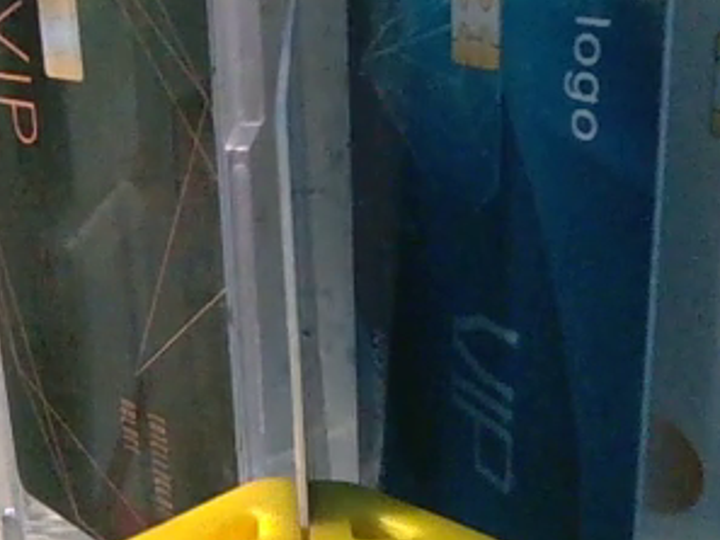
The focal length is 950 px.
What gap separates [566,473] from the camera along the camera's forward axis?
0.315 feet

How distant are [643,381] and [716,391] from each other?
0.023 m

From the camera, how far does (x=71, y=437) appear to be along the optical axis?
0.134 meters

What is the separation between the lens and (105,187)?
114 mm

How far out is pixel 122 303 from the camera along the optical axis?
118 mm

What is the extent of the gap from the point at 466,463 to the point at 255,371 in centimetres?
2.5

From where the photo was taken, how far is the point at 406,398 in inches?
4.40

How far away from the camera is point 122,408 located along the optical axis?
0.409 ft

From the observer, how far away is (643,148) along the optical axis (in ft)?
0.267

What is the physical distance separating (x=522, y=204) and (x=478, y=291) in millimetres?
11

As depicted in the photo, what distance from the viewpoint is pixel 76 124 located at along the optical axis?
0.373ft

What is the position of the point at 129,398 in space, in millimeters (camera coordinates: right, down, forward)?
(-30, 16, 123)

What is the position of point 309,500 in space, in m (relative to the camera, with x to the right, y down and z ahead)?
(-0.005, 0.020, 0.086)

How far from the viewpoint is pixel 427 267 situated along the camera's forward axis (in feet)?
0.343

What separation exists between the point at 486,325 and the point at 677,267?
0.023m

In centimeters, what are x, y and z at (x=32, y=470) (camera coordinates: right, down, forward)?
(-5.0, 3.0, 14.4)

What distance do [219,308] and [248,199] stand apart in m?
0.014

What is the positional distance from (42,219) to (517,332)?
0.065 m
